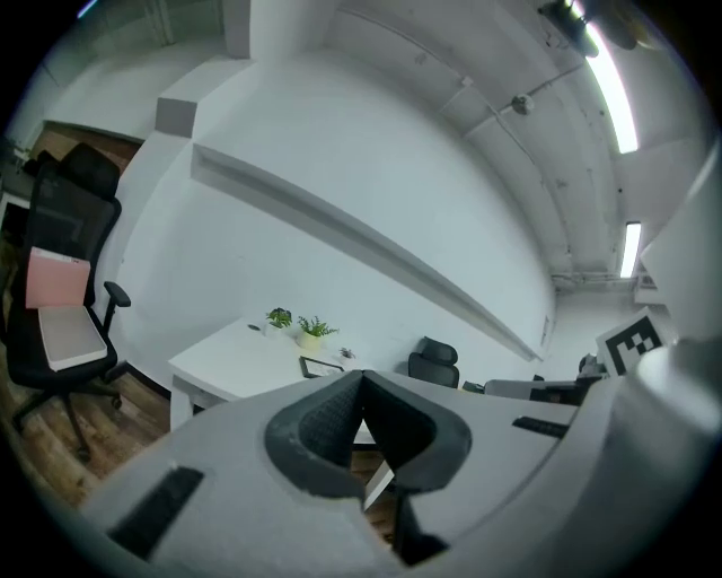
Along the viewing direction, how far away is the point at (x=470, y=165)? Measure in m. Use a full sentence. In this image, the depth of the point at (x=470, y=165) is roughly 1.309 metres.
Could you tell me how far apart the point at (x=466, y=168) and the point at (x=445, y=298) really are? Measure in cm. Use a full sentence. distance from the point at (x=466, y=168) to the point at (x=445, y=298) is roughly 126.4 centimetres
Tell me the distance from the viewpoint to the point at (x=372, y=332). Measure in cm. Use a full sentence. The point at (x=372, y=332) lies at roughly 109.0 centimetres from the camera.
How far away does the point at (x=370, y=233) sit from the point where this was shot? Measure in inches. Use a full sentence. The distance from the camera to the point at (x=370, y=233) is 38.3 inches.
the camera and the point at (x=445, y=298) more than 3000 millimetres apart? No
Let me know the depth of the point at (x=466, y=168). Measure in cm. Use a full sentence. The range from the camera to the point at (x=466, y=168) is 127.5 centimetres.
